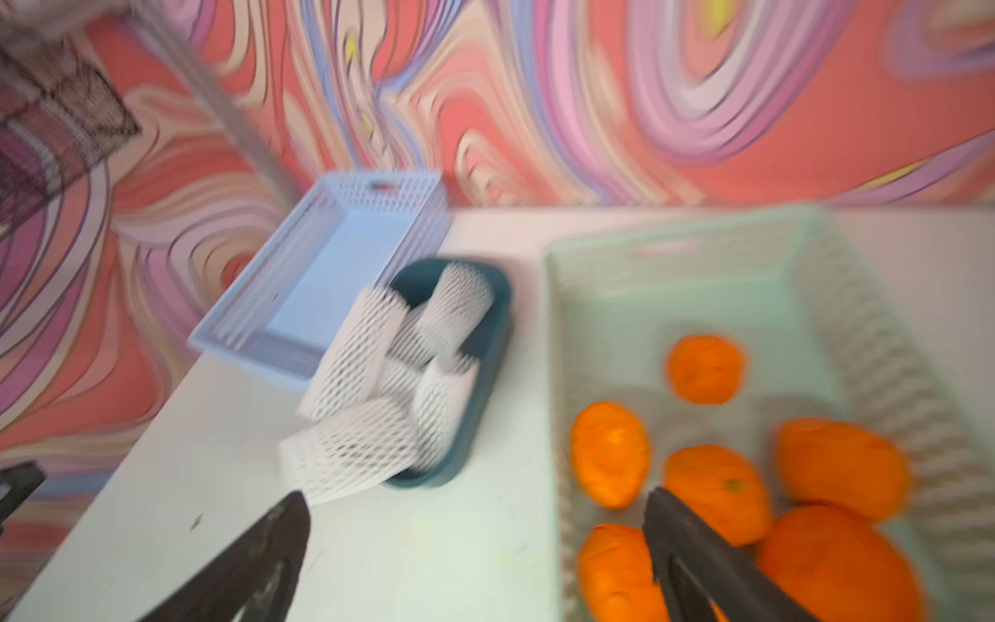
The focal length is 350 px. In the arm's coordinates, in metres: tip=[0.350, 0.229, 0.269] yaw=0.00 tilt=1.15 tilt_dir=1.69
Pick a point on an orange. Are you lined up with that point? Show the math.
Orange: pixel (710, 476)
Spot straight below the gripper: (549, 567)
Offset right in the image: about 0.116 m
Offset up in the image: about 0.050 m
Image right, in the arm's axes = (cos(yaw), sin(yaw)) = (cos(0.00), sin(0.00)) = (1.000, 0.000)
Image up, in the arm's axes = (-sin(yaw), cos(yaw)) = (0.000, 1.000)
Move = offset right * image right + offset up * image up = 0.116 * (1.000, 0.000) + 0.050 * (0.000, 1.000) = (0.116, 0.050) m
Target = tip + move = (0.350, 0.229) + (0.116, 0.050) = (0.466, 0.279) m
Distance to move = sqrt(0.116^2 + 0.050^2) = 0.126 m
Lined up (within 0.02 m)? 0.126 >= 0.02, so no
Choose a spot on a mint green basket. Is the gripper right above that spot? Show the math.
Mint green basket: pixel (762, 277)
Spot straight below the gripper: (549, 567)
Offset right in the image: about 0.248 m
Offset up in the image: about 0.243 m
Image right, in the arm's axes = (cos(yaw), sin(yaw)) = (cos(0.00), sin(0.00)) = (1.000, 0.000)
Image up, in the arm's axes = (-sin(yaw), cos(yaw)) = (0.000, 1.000)
Move = offset right * image right + offset up * image up = 0.248 * (1.000, 0.000) + 0.243 * (0.000, 1.000) = (0.248, 0.243) m
Target = tip + move = (0.350, 0.229) + (0.248, 0.243) = (0.598, 0.472) m
Distance to move = sqrt(0.248^2 + 0.243^2) = 0.347 m
Lined up (within 0.02 m)? 0.347 >= 0.02, so no
